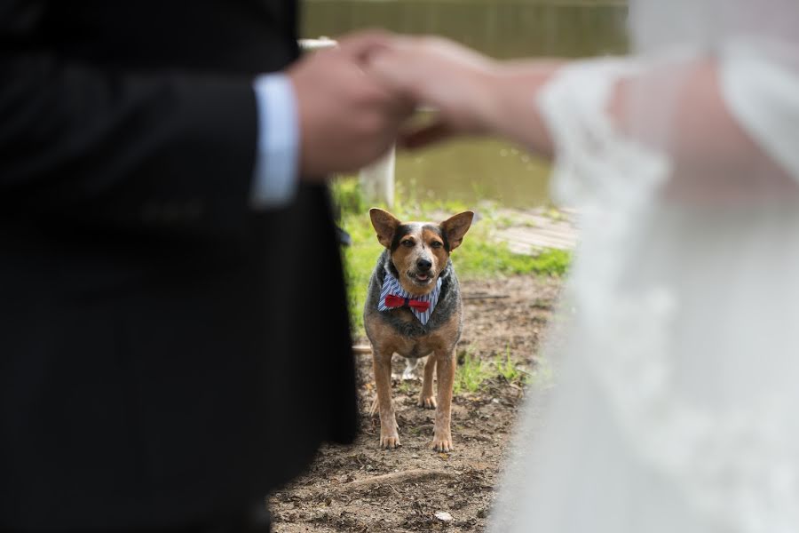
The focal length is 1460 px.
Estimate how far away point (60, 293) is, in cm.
137.9
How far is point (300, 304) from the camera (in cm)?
152.7
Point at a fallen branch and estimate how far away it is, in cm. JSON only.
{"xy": [395, 480], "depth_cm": 309.3}
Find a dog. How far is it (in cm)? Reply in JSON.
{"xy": [415, 314], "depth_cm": 332.9}
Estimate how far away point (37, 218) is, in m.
1.374
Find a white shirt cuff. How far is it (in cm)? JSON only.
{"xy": [275, 141], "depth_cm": 139.1}
